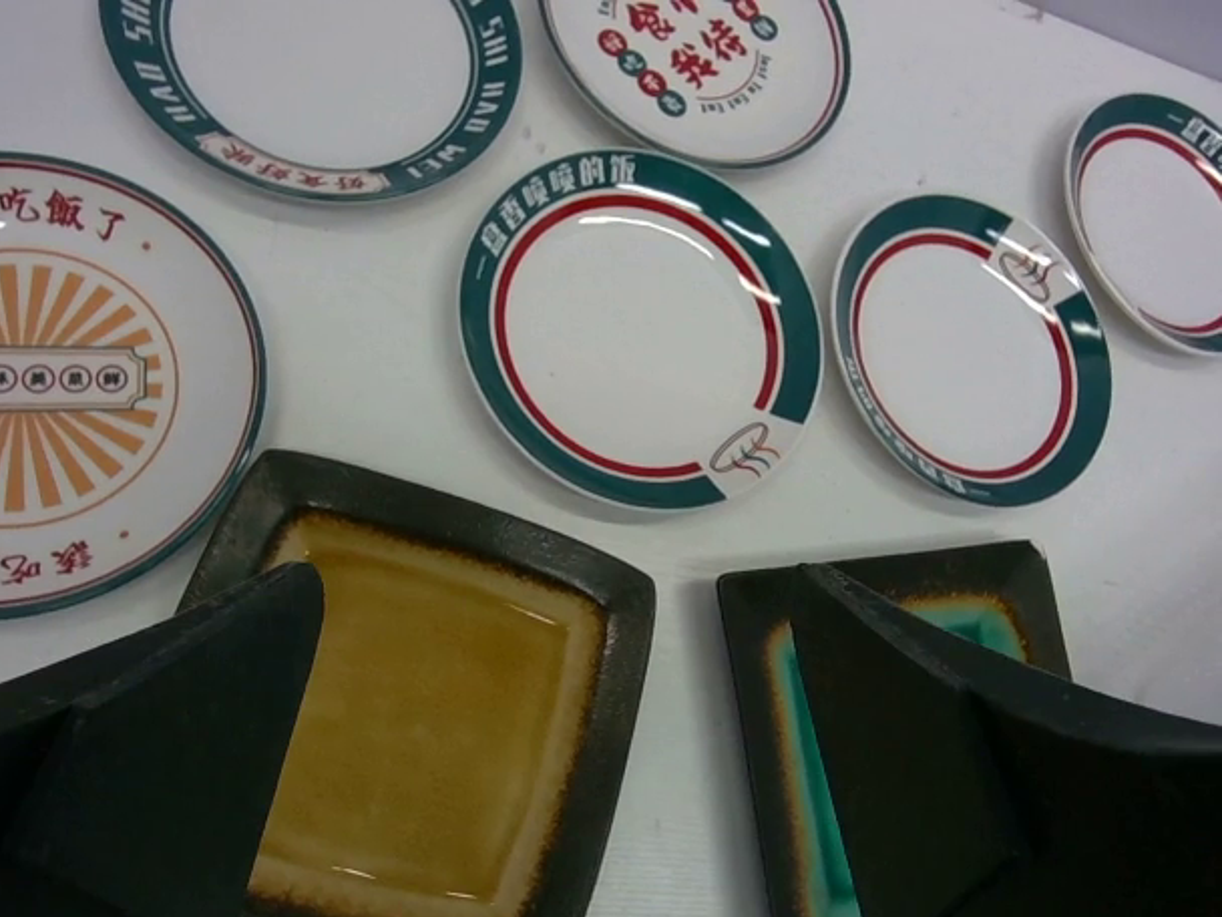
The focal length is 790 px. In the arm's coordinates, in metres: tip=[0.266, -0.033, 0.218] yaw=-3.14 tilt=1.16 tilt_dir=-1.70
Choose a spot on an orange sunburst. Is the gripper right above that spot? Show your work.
Orange sunburst: at (55, 383)
Spot straight below the gripper: (436, 647)
Gap right in the image ≈ -0.166 m
Gap up in the image ≈ 0.107 m
Image right, in the arm's axes = (cos(yaw), sin(yaw)) = (cos(-3.14), sin(-3.14)) = (-1.000, -0.002)
Image up, in the arm's axes = (-sin(yaw), cos(yaw)) = (0.002, -1.000)
Move = gap right · image right + gap up · image up = -0.166 · (-1.000, -0.002) + 0.107 · (0.002, -1.000) = (0.166, -0.107) m
New position = tip + move = (0.266, -0.033) + (0.166, -0.107) = (0.432, -0.140) m
Length of the move = √(0.166² + (-0.107)²) = 0.197 m
Lined up (within 0.02 m)? 0.197 ≥ 0.02, so no
